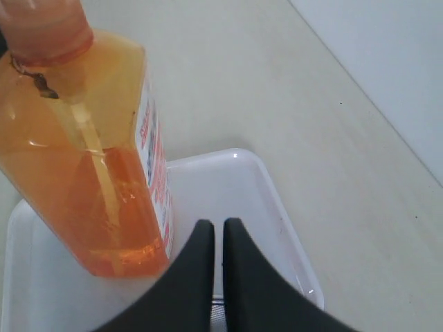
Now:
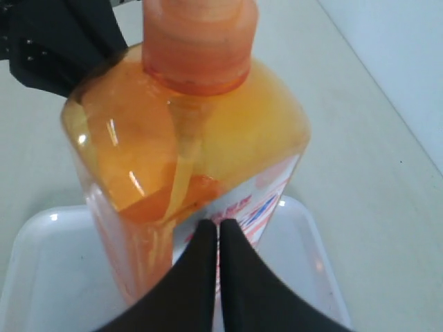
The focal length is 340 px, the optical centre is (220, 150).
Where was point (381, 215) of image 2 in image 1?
[322, 150]
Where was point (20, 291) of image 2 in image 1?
[20, 262]
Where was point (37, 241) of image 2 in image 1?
[27, 221]
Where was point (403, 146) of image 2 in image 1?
[341, 88]
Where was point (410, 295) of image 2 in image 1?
[349, 210]
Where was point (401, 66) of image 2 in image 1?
[332, 15]
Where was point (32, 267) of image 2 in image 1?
[26, 242]
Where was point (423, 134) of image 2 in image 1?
[357, 74]
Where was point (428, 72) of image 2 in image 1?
[353, 17]
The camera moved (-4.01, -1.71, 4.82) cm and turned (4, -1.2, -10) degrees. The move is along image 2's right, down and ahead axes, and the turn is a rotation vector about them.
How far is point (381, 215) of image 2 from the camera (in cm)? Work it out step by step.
Match in image 1: (322, 150)
Lens distortion: small
Without the rotation = (322, 150) rotated by (-4, 1.2, 10) degrees = (327, 192)
Disparity in x = 327 - 381 = -54 px
Pixels from centre = 327 - 220 = 107 px
Depth = (focal length * move right - pixels from centre * move ahead) / disparity = (340 * (-4.01) - 107 * 4.82) / (-54) = (-1363.4 - 515.74) / (-54) = -1879.14 / (-54) = 34.8 cm
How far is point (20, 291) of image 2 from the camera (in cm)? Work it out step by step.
Match in image 1: (20, 262)
Lens distortion: small
Without the rotation = (20, 262) rotated by (-4, 1.2, 10) degrees = (7, 251)
Disparity in y = 251 - 291 = -40 px
Pixels from centre = 251 - 150 = 101 px
Depth = (focal length * move down - pixels from centre * move ahead) / disparity = (340 * (-1.71) - 101 * 4.82) / (-40) = (-581.4 - 486.82) / (-40) = -1068.22 / (-40) = 26.7 cm
